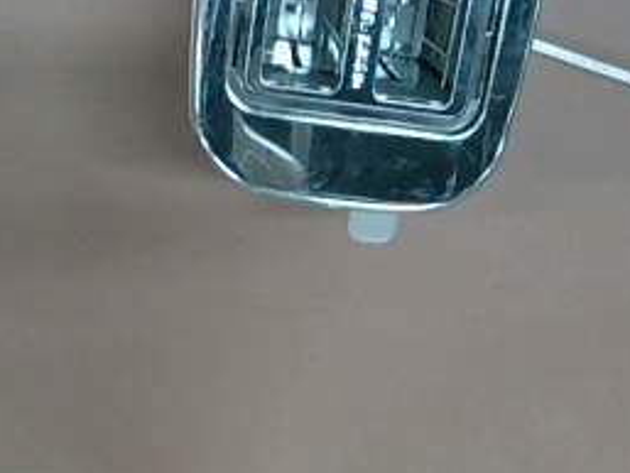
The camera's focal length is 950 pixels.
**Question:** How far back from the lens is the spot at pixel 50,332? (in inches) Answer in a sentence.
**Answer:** The spot at pixel 50,332 has a depth from the camera of 26.0 inches.

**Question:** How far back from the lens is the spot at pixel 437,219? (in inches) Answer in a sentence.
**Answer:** The spot at pixel 437,219 has a depth from the camera of 25.4 inches.

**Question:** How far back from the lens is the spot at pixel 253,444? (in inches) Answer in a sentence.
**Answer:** The spot at pixel 253,444 has a depth from the camera of 27.4 inches.

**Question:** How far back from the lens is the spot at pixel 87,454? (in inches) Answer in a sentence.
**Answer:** The spot at pixel 87,454 has a depth from the camera of 27.2 inches.

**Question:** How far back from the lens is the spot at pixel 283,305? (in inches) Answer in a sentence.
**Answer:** The spot at pixel 283,305 has a depth from the camera of 26.0 inches.

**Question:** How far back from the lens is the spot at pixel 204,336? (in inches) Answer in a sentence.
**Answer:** The spot at pixel 204,336 has a depth from the camera of 26.2 inches.

